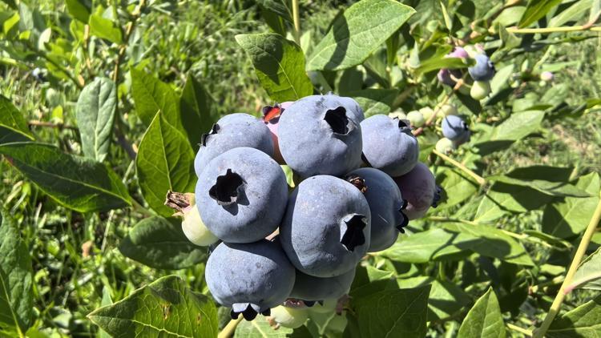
[INFO] true width of the cluster of blueberry at 315,211 (cm): 4
[INFO] the green leaf at 164,163 observed depth (cm): 16
